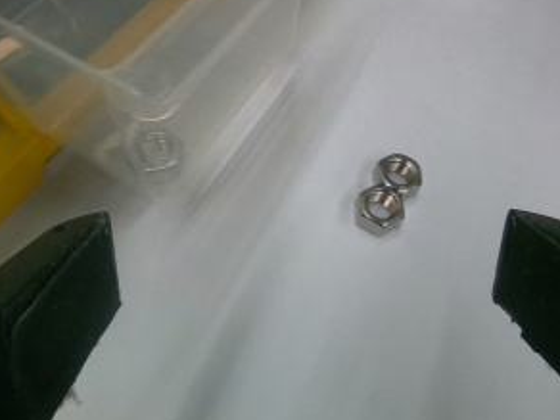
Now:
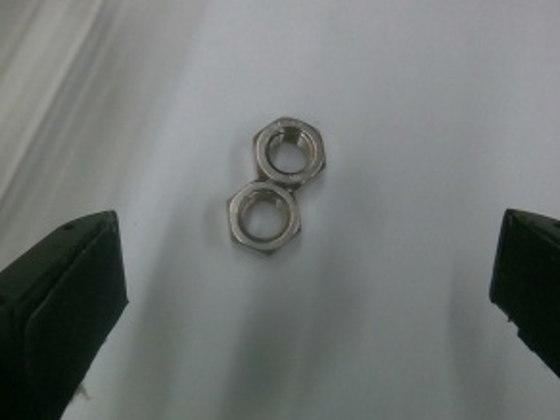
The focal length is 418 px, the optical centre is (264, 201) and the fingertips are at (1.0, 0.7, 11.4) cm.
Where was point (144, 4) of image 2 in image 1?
[314, 84]
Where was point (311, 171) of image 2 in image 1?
[412, 185]
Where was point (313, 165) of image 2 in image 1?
[413, 182]
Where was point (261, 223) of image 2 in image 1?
[378, 209]
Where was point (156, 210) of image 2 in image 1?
[311, 196]
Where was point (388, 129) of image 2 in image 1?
[463, 170]
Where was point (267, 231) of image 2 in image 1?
[382, 214]
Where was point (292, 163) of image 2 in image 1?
[400, 179]
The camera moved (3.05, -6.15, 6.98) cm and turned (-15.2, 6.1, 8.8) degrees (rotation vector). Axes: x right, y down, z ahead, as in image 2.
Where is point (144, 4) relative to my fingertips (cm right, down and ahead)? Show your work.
Same point in image 1: (314, 84)
Lens distortion: small
Corrected for the turn = (314, 84) rotated by (15.2, -6.1, -8.8) degrees = (243, -51)
Shift in x = 243 - 144 = 99 px
Pixels from centre = 243 - 264 = -21 px
Depth = (focal length * move right - pixels from centre * move ahead) / shift = (418 * 3.05 - (-21) * 6.98) / 99 = (1274.9 - (-146.58)) / 99 = 1421.48 / 99 = 14.4 cm
Right of the camera = (x - centre x) * depth / focal length = (144 - 264) * 14.4 / 418 = -4.1 cm
Down from the camera = (y - centre y) * depth / focal length = (4 - 201) * 14.4 / 418 = -6.8 cm
Offset = (right, down, depth) - fingertips = (-4.1, -6.8, 14.4) - (1.0, 0.7, 11.4) = (-5.1, -7.5, 3.0) cm
Between the fingers? no
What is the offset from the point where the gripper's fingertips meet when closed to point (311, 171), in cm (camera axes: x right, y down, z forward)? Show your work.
Same point in image 1: (412, 185)
Lens distortion: small
Corrected for the turn = (412, 185) rotated by (15.2, -6.1, -8.8) degrees = (357, 53)
Shift in y = 53 - 171 = -118 px
Pixels from centre = 53 - 201 = -148 px
Depth = (focal length * move down - pixels from centre * move ahead) / shift = (418 * (-6.15) - (-148) * 6.98) / (-118) = (-2570.7 - (-1033.04)) / (-118) = -1537.66 / (-118) = 13.0 cm
Right of the camera = (x - centre x) * depth / focal length = (311 - 264) * 13.0 / 418 = 1.5 cm
Down from the camera = (y - centre y) * depth / focal length = (171 - 201) * 13.0 / 418 = -0.9 cm
Offset = (right, down, depth) - fingertips = (1.5, -0.9, 13.0) - (1.0, 0.7, 11.4) = (0.5, -1.6, 1.6) cm
Between the fingers? no
